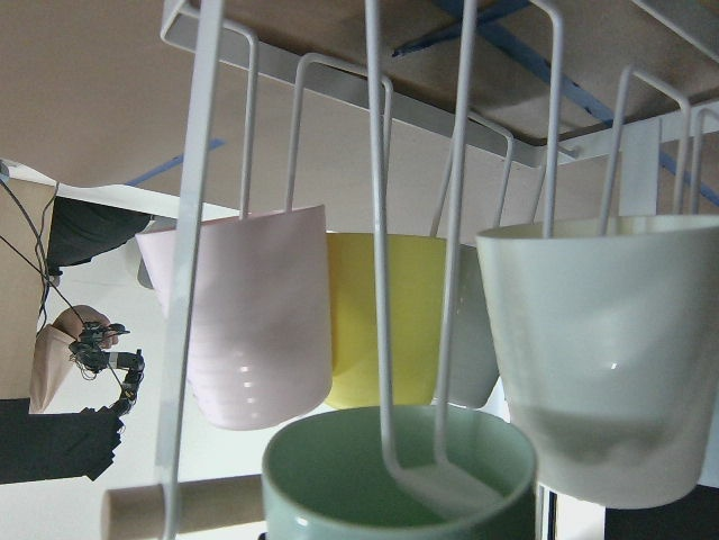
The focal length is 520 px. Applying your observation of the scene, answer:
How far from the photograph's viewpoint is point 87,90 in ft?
0.941

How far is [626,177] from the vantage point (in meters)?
0.280

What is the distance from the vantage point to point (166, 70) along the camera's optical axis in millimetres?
256

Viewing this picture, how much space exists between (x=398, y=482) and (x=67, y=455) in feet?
3.427

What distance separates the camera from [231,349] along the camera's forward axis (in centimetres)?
18.4

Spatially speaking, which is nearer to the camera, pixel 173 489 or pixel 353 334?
pixel 173 489

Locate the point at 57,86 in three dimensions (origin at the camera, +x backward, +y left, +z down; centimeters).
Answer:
(-28.3, 16.4, -10.1)

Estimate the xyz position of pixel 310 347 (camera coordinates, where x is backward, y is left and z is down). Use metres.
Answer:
(-0.197, 0.019, 0.028)

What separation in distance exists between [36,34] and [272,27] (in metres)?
0.109

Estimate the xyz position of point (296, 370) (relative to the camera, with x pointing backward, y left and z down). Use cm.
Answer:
(-19.5, 2.4, 3.6)

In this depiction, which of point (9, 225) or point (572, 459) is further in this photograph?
point (9, 225)

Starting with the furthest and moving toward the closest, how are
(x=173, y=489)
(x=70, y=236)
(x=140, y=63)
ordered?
(x=70, y=236)
(x=140, y=63)
(x=173, y=489)

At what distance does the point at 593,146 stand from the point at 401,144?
0.114 metres

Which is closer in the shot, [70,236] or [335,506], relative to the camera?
[335,506]

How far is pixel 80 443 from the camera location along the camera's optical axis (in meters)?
1.013

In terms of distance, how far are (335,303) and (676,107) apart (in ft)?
0.642

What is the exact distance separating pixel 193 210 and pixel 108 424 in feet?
3.518

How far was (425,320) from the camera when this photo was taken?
0.229 meters

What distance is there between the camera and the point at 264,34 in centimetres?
21.8

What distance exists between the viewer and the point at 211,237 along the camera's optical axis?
0.570 feet

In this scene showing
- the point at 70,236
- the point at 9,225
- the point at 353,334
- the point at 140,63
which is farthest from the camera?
the point at 70,236

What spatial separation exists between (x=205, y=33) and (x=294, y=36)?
7.3 cm

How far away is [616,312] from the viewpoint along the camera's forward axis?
138 millimetres
